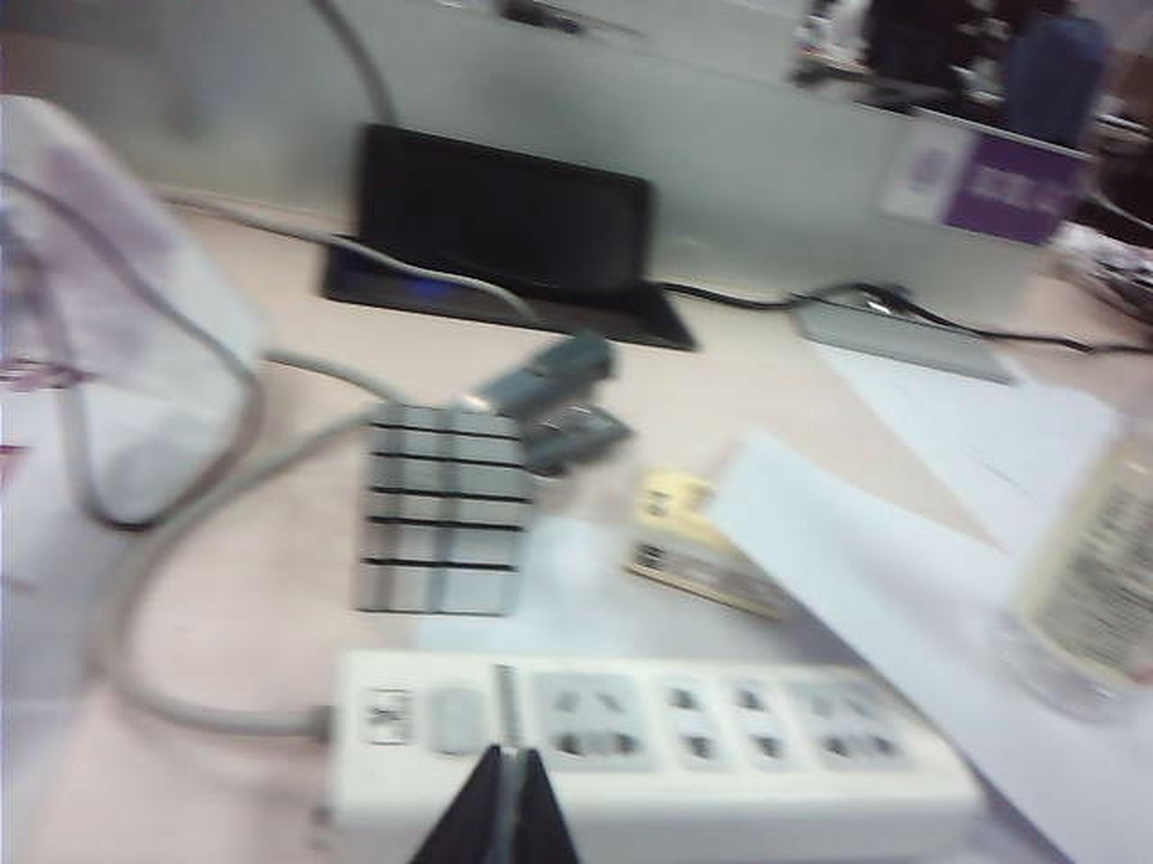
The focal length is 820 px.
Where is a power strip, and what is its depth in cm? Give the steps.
Location: (678, 760)
Edge pixels: (334, 757), (957, 757)
Span in pixels = 957 − 334 = 623 px
Actual span ≈ 19.4 cm
Distance = focal length × actual span / span in pixels = 820 × 19.4 / 623 = 25.5 cm
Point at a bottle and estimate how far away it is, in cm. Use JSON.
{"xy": [1074, 634], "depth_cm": 33.7}
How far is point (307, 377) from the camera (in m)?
0.436
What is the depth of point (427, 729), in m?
0.229
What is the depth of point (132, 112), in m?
0.571
